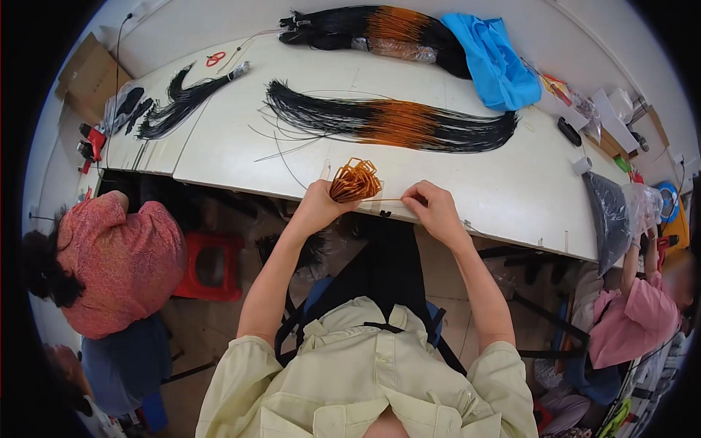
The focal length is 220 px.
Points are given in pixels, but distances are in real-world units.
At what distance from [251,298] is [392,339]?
232 mm

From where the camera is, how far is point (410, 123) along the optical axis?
1.386ft

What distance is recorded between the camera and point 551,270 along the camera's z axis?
1.104m

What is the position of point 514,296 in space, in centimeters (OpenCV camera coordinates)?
(85.0, 40.0, 104.2)

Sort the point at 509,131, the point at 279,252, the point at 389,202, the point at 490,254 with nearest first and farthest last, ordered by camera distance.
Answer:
the point at 279,252
the point at 389,202
the point at 509,131
the point at 490,254

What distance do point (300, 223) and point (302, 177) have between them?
0.136 meters

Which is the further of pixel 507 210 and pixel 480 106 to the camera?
pixel 480 106

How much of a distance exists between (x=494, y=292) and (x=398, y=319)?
22.8 cm

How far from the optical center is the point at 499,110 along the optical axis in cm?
44.6

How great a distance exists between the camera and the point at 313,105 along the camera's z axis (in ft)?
1.433

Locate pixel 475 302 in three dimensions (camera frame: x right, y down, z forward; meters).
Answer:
(0.182, 0.128, 0.329)

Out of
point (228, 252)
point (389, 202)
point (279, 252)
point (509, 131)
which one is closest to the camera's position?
point (279, 252)

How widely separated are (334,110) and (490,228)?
402 mm

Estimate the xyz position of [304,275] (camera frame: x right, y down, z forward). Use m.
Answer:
(-0.315, 0.242, 1.078)

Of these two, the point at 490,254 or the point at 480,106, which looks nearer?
the point at 480,106

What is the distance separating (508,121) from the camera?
1.468 feet

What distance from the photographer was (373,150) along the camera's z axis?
417 millimetres

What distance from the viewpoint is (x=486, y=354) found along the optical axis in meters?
0.271

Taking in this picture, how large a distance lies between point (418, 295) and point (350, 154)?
0.397 meters

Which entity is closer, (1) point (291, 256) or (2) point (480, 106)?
(1) point (291, 256)

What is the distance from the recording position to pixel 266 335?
317 mm

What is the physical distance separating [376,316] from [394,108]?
451 millimetres

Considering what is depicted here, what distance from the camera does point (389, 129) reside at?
1.377ft
